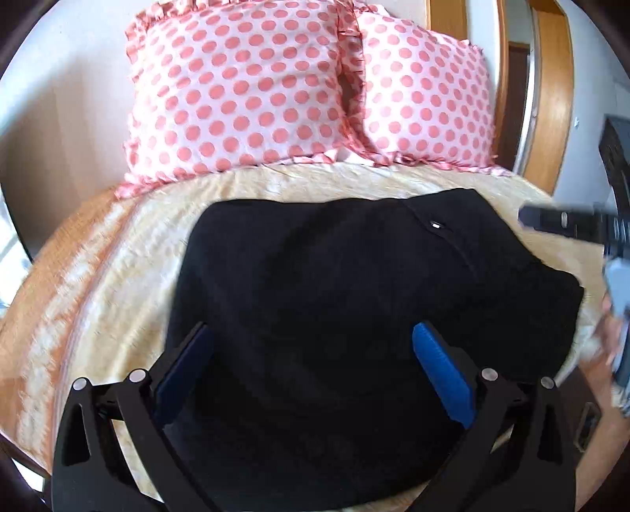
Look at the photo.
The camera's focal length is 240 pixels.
Question: Report the point-to-point distance between the black pants located at (354, 299) and the cream bedspread located at (130, 252). Measure in mm. No need to be exact. Leave out the unit.
Answer: 245

Question: Report the point-to-point distance between the point at (175, 300) and the point at (193, 111). Measure in mm. No need to be exact. Leave out the unit.
Answer: 357

Question: Report the point-to-point distance between the point at (296, 392) and the point at (406, 255). Measure in mm. No need to be exact. Leave out the unit.
Answer: 121

Question: Report the point-to-point distance between the point at (359, 221) and the point at (228, 234). Measure in mm. No need to be exact. Leave out the unit.
Answer: 106

Question: What is the depth value of the cream bedspread located at (130, 252), in mm? No need to be exact. Leave out the unit.
Answer: 216

